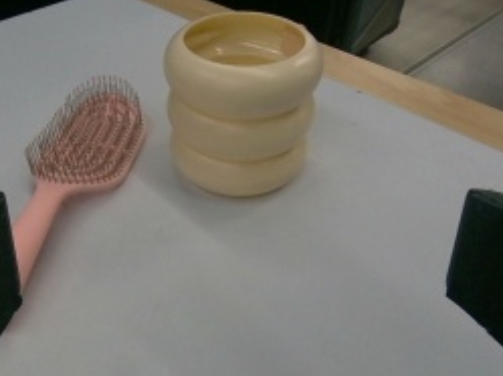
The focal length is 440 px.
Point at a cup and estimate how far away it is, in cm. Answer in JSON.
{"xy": [243, 100], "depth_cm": 25.7}
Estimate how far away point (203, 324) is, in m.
0.249
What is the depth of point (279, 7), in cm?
148.6
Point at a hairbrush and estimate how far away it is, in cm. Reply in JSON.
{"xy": [77, 154], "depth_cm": 34.0}
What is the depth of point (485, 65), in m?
1.857
